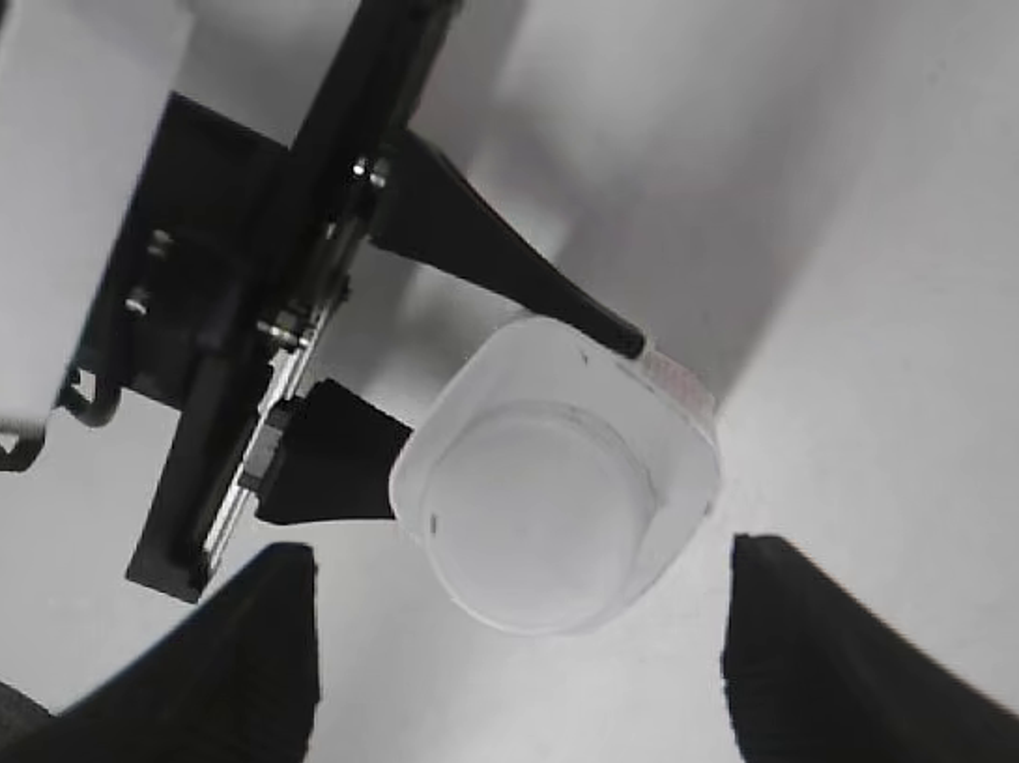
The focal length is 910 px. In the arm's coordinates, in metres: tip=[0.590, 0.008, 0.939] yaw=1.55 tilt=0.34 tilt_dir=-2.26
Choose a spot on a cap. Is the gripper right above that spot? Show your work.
Cap: at (531, 522)
Going straight down, the gripper lands at: (572, 528)
Gap right in the picture ~ -0.007 m
Gap up in the picture ~ 0.001 m
Picture right, in the arm's axes = (cos(yaw), sin(yaw)) = (cos(1.55), sin(1.55)) = (0.021, 1.000)
Picture up, in the arm's axes = (-sin(yaw), cos(yaw)) = (-1.000, 0.021)
Move = gap right * picture right + gap up * picture up = -0.007 * (0.021, 1.000) + 0.001 * (-1.000, 0.021) = (-0.001, -0.007) m
New position = tip + move = (0.590, 0.008) + (-0.001, -0.007) = (0.589, 0.001) m
Distance to move = sqrt((-0.001)**2 + (-0.007)**2) = 0.007 m
Lined up (within 0.02 m)? 0.007 < 0.02, so yes
